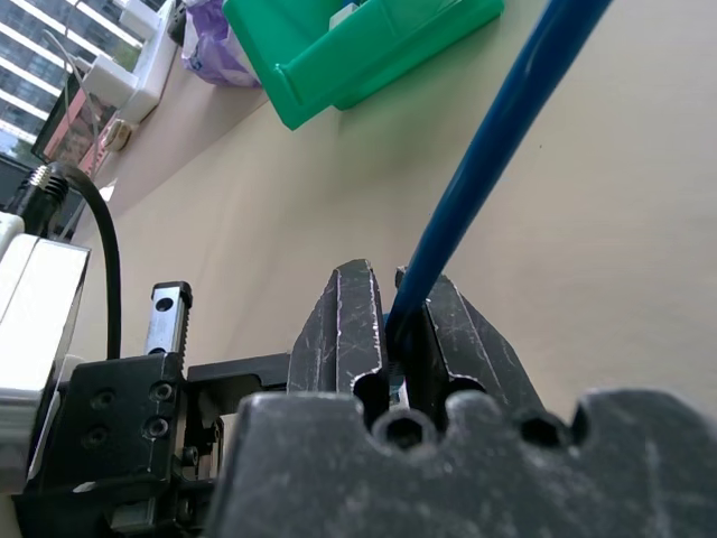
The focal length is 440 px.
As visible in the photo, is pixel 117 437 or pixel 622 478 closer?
pixel 622 478

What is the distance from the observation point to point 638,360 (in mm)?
108

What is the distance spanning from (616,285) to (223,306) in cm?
20.7

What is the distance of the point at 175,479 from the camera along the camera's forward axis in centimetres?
10.9

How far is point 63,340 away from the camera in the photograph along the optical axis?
0.301 feet

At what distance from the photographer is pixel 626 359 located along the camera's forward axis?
11.0cm

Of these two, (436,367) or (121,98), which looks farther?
(121,98)

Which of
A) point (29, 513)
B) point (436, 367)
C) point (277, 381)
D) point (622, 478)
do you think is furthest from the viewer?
point (277, 381)

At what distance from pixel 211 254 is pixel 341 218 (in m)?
0.123

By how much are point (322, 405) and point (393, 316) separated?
0.027 metres

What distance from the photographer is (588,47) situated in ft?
0.494

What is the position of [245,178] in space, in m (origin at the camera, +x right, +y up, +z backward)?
(-0.072, 0.062, -0.306)

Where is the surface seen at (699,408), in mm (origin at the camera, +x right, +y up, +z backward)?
(78, -31, -97)

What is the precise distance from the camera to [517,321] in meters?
0.135

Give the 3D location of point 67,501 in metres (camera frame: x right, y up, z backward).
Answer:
(-0.063, -0.052, -0.097)

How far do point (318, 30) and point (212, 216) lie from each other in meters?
0.147

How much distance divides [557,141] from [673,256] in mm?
55

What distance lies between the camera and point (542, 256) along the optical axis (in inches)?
5.39

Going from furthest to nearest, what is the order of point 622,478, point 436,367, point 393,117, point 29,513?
point 393,117 > point 29,513 > point 436,367 > point 622,478

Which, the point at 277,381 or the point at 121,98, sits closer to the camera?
the point at 277,381

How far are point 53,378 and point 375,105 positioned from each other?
19.4 cm

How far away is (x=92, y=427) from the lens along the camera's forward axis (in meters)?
0.104

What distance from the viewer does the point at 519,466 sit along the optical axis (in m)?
0.046
